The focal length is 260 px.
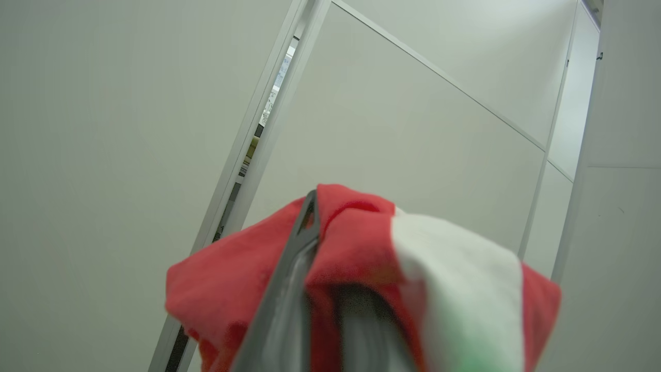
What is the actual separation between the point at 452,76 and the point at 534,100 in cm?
42.7

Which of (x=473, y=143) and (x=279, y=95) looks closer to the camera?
(x=279, y=95)

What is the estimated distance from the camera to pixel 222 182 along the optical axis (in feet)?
1.743

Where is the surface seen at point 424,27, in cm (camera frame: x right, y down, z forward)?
(27.0, -43.8, 69.1)

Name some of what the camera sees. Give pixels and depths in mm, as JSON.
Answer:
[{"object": "white panel", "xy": [420, 144], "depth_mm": 732}]

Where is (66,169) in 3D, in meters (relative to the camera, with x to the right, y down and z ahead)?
(-0.448, -0.027, 0.413)

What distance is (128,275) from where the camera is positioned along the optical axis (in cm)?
47.1

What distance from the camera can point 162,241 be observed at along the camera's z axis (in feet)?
1.611

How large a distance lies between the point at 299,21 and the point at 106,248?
1.965 ft

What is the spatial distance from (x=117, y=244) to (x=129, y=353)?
22.7 centimetres

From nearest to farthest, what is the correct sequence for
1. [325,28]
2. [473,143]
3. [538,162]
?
[325,28]
[473,143]
[538,162]

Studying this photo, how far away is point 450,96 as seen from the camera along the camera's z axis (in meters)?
0.759

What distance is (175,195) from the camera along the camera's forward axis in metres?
0.493

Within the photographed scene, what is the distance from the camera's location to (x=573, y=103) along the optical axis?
3.264 ft

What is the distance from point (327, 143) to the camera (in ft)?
2.007

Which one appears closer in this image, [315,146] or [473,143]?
[315,146]

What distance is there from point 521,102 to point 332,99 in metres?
0.769

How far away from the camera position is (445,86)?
0.745 m
